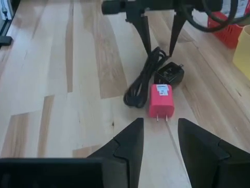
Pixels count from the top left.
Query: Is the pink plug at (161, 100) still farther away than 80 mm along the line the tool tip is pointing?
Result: yes
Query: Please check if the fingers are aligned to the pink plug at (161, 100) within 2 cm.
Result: no
